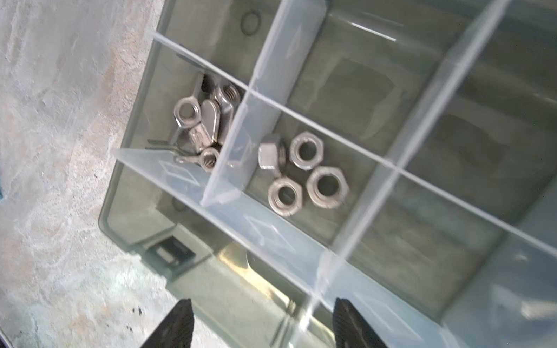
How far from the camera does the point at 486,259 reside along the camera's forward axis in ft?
0.456

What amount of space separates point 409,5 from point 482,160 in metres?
0.091

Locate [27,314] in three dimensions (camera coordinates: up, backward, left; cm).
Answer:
(-17.6, -28.8, 33.9)

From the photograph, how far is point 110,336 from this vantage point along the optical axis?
0.241 metres

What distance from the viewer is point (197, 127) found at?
168 mm

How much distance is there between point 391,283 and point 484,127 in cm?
9.9

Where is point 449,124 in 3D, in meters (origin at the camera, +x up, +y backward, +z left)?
(0.026, -0.140, -0.094)

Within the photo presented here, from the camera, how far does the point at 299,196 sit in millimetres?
162

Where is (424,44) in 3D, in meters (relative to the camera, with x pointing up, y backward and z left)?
(0.068, -0.141, -0.081)

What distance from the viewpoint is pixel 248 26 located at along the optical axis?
170 millimetres

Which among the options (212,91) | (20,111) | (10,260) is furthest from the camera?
(10,260)

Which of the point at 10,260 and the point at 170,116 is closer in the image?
the point at 170,116

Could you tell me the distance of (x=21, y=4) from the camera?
24.6 centimetres

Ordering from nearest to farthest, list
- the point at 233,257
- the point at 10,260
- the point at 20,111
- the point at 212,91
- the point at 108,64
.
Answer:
the point at 212,91 < the point at 233,257 < the point at 108,64 < the point at 20,111 < the point at 10,260

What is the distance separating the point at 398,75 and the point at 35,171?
381mm

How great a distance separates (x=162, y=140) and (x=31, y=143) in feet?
0.708

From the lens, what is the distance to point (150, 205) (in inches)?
8.07

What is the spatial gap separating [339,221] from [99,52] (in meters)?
0.261

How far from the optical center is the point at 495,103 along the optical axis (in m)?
0.133

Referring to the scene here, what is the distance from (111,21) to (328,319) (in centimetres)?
30.0

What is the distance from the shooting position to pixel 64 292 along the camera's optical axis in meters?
0.260

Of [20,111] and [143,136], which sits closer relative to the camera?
[143,136]

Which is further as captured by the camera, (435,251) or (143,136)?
(143,136)
